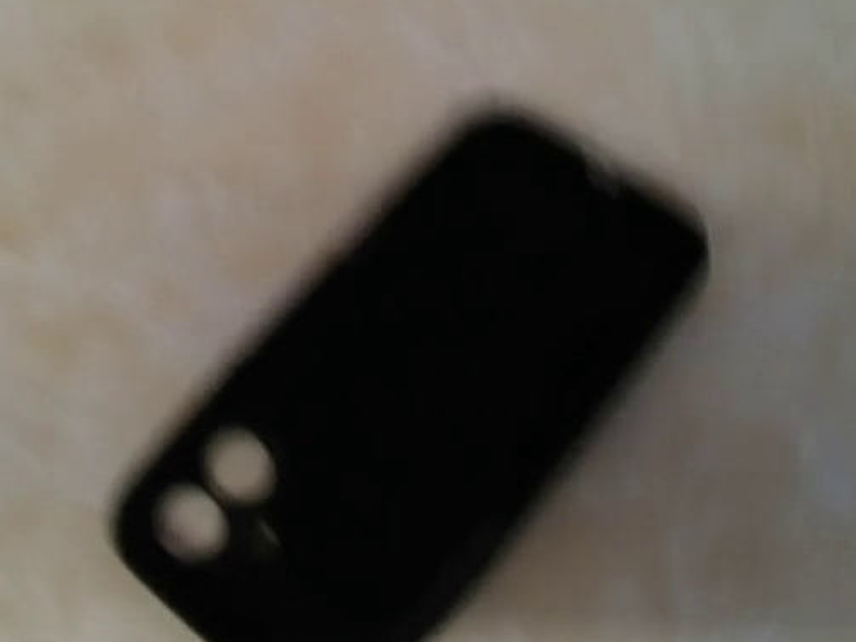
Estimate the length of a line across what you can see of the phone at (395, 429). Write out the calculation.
Real size ≈ 15.5 cm
Edges: (204, 639), (626, 176)
Size in pixels = √((626 − 204)² + (639 − 176)²) = 626 px
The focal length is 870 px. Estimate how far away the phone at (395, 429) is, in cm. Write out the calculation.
Distance from the camera = focal length × real size / size in pixels = 870 × 15.5 / 626 = 21.5 cm
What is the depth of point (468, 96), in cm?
24.0
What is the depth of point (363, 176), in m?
0.23
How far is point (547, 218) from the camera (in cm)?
21.3
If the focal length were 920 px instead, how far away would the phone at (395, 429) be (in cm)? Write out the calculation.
Distance from the camera = focal length × real size / size in pixels = 920 × 15.5 / 626 = 22.8 cm
